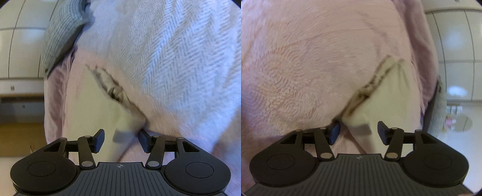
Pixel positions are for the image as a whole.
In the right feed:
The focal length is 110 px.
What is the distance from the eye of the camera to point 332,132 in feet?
0.329

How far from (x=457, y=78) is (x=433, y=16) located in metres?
1.138

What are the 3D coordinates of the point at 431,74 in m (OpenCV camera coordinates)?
(0.331, -0.117, 0.453)

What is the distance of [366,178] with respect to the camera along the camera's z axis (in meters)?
0.047

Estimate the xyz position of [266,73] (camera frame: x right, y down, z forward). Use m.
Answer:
(-0.088, -0.024, 0.074)

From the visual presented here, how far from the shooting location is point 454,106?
162.3cm

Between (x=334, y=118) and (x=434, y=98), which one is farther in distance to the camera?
(x=434, y=98)

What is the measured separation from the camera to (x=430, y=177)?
0.040 m

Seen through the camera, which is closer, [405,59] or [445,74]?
[405,59]

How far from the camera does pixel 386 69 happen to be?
0.251m

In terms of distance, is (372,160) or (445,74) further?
(445,74)

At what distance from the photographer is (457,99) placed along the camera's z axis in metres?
1.633

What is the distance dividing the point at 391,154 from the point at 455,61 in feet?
6.853

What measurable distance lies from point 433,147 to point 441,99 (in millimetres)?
612

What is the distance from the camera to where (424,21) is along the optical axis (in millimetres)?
327

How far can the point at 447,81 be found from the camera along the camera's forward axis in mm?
1606

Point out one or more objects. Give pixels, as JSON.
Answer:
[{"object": "cream garment", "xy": [388, 96]}]
